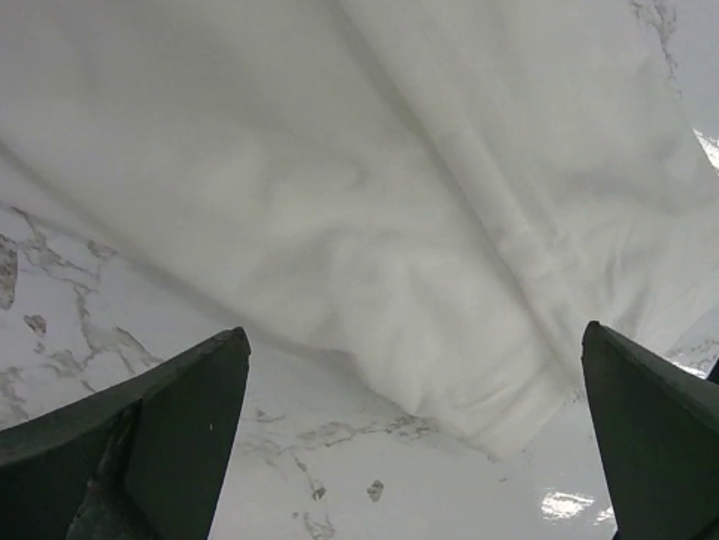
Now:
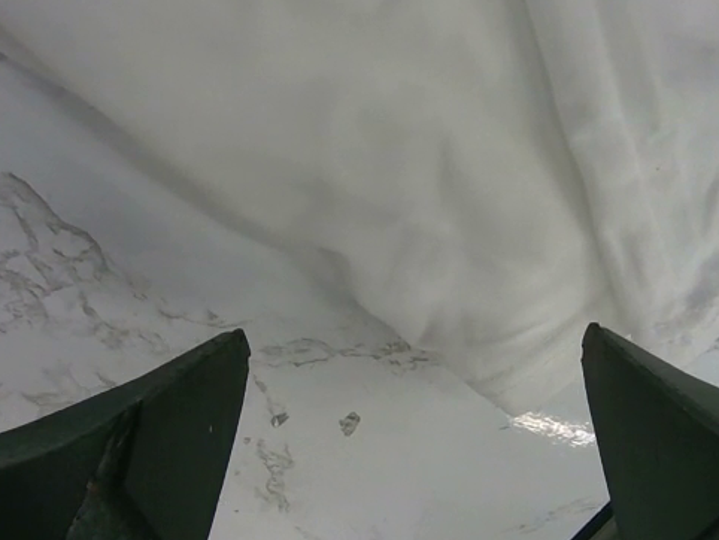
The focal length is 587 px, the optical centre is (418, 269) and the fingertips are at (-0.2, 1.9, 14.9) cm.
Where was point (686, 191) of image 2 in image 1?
[590, 272]
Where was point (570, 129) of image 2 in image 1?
[496, 242]
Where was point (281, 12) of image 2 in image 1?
[287, 195]
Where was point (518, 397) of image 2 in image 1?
[501, 446]
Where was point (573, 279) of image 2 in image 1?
[524, 346]
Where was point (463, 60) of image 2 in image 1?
[414, 209]
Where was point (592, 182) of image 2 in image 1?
[521, 276]
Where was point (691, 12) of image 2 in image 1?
[561, 155]
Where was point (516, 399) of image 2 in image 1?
[500, 447]
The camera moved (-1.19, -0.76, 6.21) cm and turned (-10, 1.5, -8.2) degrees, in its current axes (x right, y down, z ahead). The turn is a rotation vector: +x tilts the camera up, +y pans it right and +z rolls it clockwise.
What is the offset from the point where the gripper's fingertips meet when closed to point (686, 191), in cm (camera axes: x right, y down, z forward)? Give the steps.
Match in image 1: (590, 272)
Lens distortion: small
Corrected for the turn = (590, 272) rotated by (10, -1.5, 8.2) degrees = (580, 193)
Shift in x = 580 - 686 = -106 px
Pixels from centre = 580 - 418 = 162 px
Depth = (focal length × move right - pixels from centre × move ahead) / shift = (587 × (-1.19) - 162 × 6.21) / (-106) = (-698.53 - 1006.02) / (-106) = -1704.55 / (-106) = 16.1 cm
Right of the camera = (x - centre x) × depth / focal length = (686 - 418) × 16.1 / 587 = 7.4 cm
Down from the camera = (y - centre y) × depth / focal length = (191 - 269) × 16.1 / 587 = -2.1 cm
From the fingertips = (right, down, depth) - fingertips = (7.4, -2.1, 16.1) - (-0.2, 1.9, 14.9) = (7.6, -4.0, 1.2) cm
Between the fingers? no
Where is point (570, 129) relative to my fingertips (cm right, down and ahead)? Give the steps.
Match in image 1: (496, 242)
Lens distortion: small
Corrected for the turn = (496, 242) rotated by (10, -1.5, 8.2) degrees = (492, 149)
Shift in x = 492 - 570 = -78 px
Pixels from centre = 492 - 418 = 74 px
Depth = (focal length × move right - pixels from centre × move ahead) / shift = (587 × (-1.19) - 74 × 6.21) / (-78) = (-698.53 - 459.54) / (-78) = -1158.07 / (-78) = 14.8 cm
Right of the camera = (x - centre x) × depth / focal length = (570 - 418) × 14.8 / 587 = 3.8 cm
Down from the camera = (y - centre y) × depth / focal length = (129 - 269) × 14.8 / 587 = -3.5 cm
From the fingertips = (right, down, depth) - fingertips = (3.8, -3.5, 14.8) - (-0.2, 1.9, 14.9) = (4.0, -5.4, -0.1) cm
Between the fingers? no
